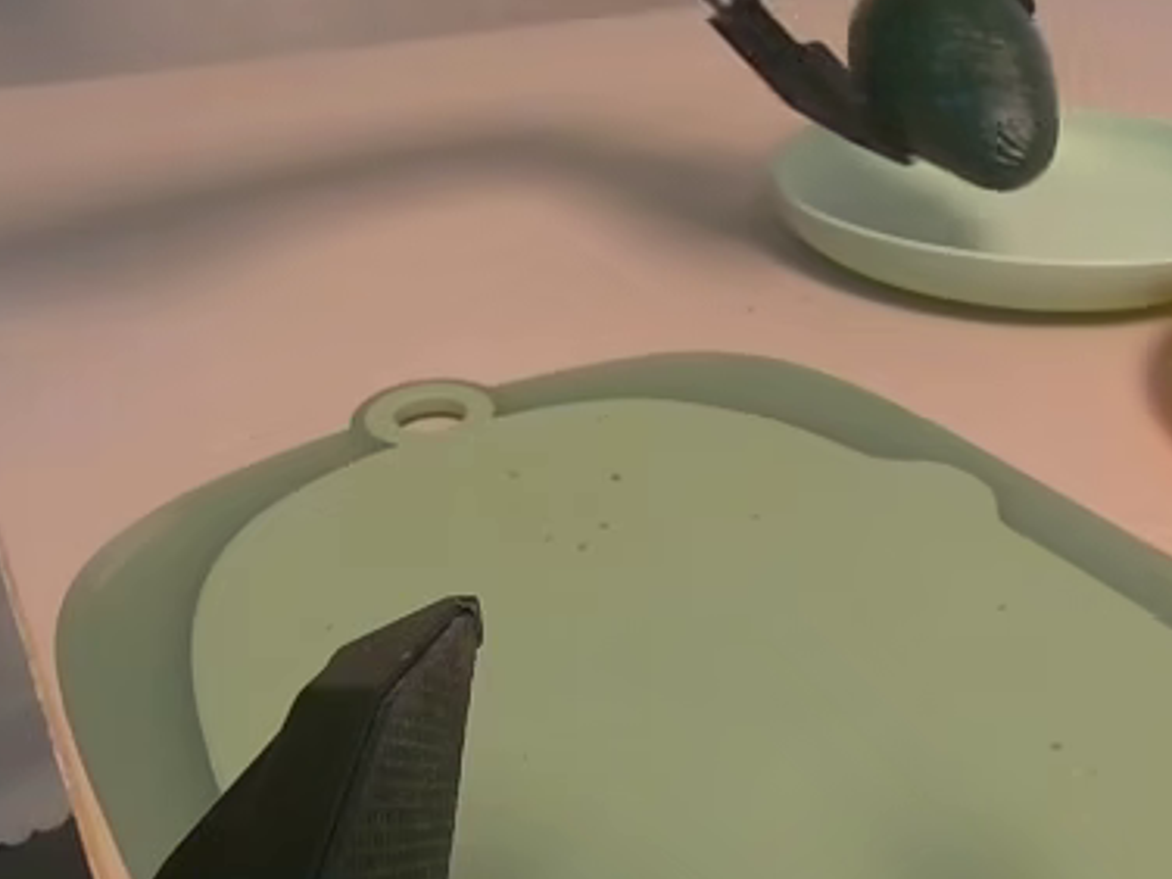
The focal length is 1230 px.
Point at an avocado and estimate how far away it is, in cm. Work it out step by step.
Pixel: (952, 67)
Edges: (900, 135), (1024, 12)
Apparent span = sqrt((1024 - 900)^2 + (135 - 12)^2) = 175 px
Physical span: about 5.6 cm
Depth = focal length * physical span / apparent span = 1230 * 5.6 / 175 = 39.4 cm
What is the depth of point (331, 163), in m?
0.510
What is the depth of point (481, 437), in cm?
32.1
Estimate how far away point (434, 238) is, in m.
0.443
